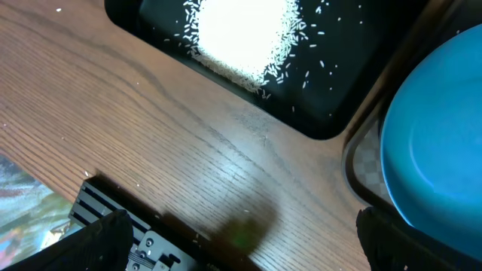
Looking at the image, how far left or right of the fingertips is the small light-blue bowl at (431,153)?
18.7 centimeters right, more or less.

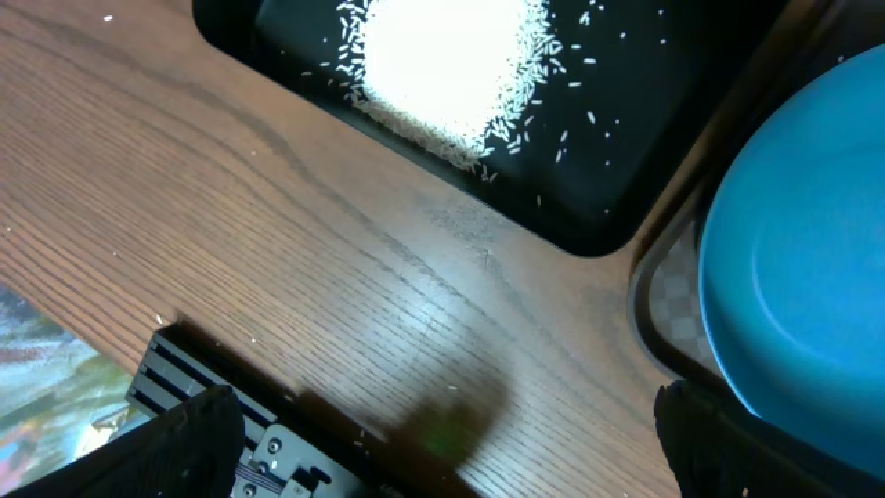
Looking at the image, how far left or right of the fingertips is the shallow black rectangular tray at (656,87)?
11.4 centimeters right, more or less.

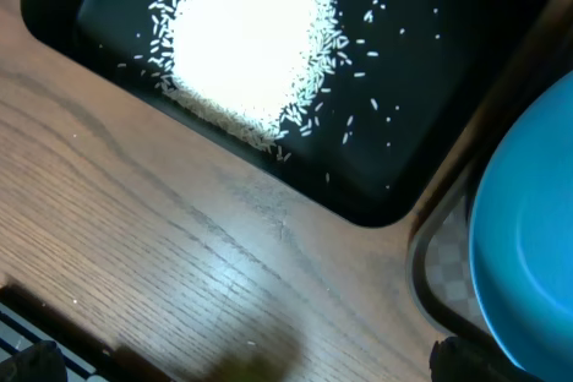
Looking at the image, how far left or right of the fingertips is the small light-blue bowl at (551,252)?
18.7 centimeters right, more or less.

